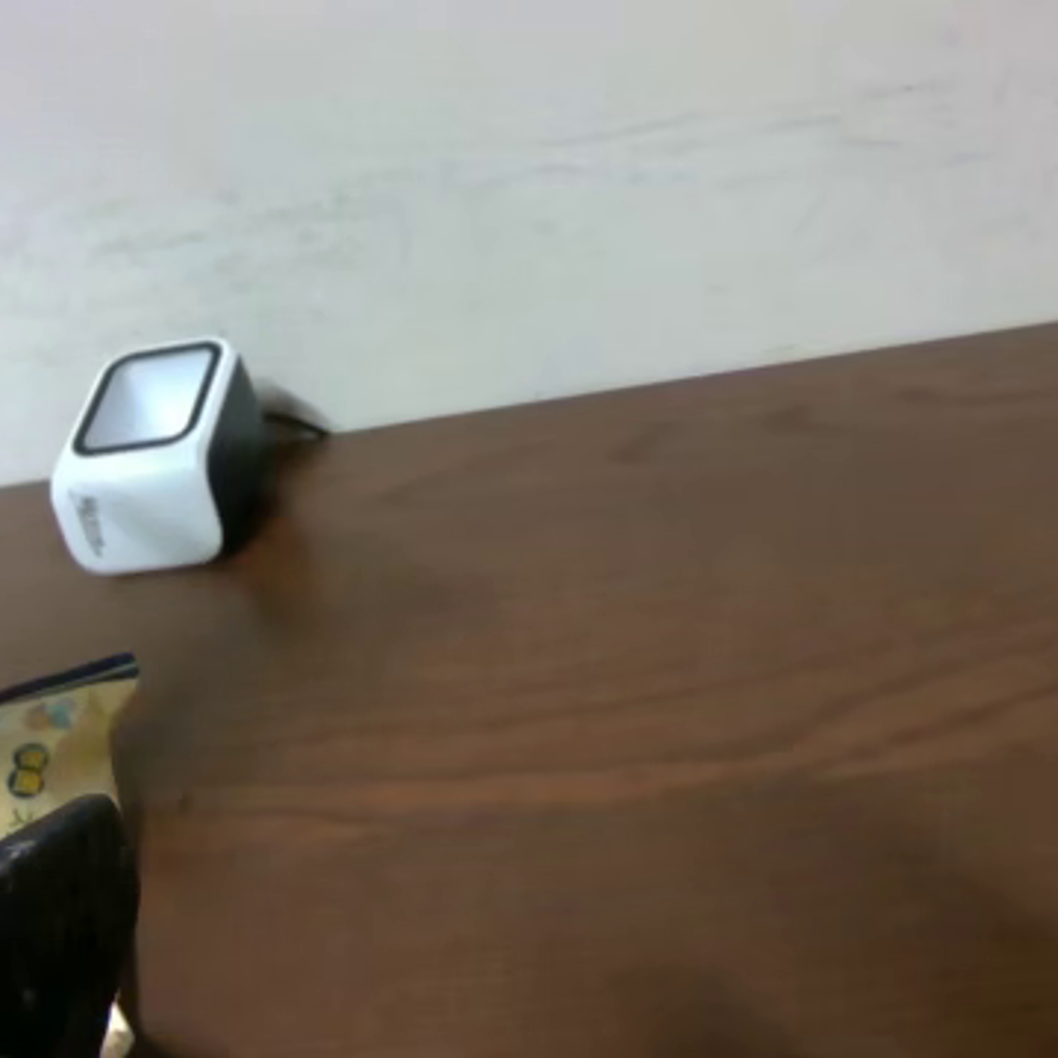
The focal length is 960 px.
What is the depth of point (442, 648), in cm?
40.4
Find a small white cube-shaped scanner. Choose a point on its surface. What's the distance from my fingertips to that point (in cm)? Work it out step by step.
Where the fingertips would meet: pixel (595, 875), depth ≈ 9.5 cm
Small white cube-shaped scanner: pixel (157, 483), depth ≈ 47.6 cm
Forward = object depth − fingertip depth = 47.6 − 9.5 = 38.1 cm
Right of the fingertips ≈ -22.0 cm
Down from the fingertips ≈ -5.6 cm
Total distance = √(forward² + right² + down²) = √(38.1² + (-22.0)² + (-5.6)²) = 44.4 cm
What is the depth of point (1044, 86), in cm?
52.0
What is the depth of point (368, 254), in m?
0.56
